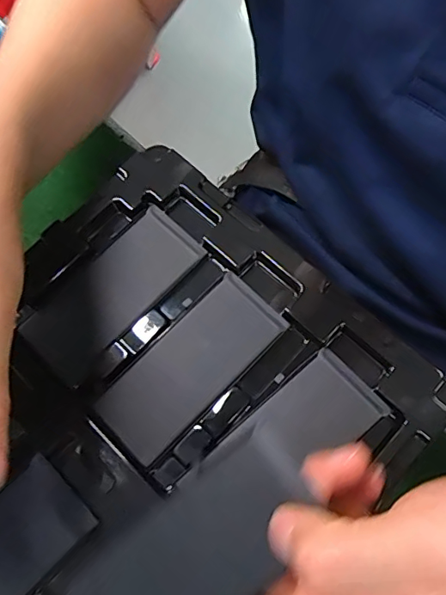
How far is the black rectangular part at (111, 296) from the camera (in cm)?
26.1
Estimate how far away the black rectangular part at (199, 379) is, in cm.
24.8
